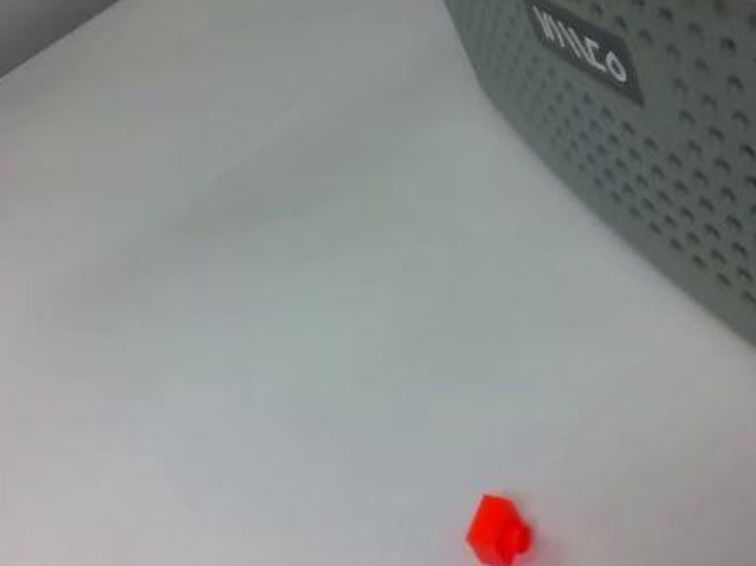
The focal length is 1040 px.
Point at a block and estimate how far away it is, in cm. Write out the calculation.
Pixel: (499, 530)
Opposite edges: (490, 564), (513, 505)
Size in pixels = √((513 − 490)² + (564 − 505)²) = 63 px
True size ≈ 1.9 cm
Distance = focal length × true size ÷ size in pixels = 1040 × 1.9 ÷ 63 = 31.4 cm
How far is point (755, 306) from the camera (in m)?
0.291
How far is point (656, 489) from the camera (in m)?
0.307
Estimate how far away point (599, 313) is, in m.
0.356
